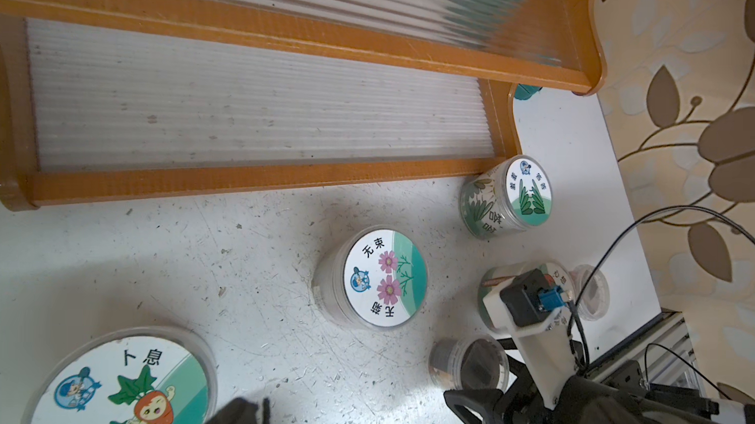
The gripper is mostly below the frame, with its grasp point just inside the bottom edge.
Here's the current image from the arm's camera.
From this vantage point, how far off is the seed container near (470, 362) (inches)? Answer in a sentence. The z-distance from the camera to the seed container near (470, 362) is 13.7 in.
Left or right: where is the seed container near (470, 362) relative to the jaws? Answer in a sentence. The lateral correction needed for the seed container near (470, 362) is to the right.
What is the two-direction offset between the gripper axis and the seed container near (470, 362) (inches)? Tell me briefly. You'd move 1.9 in to the right and 7.4 in down.
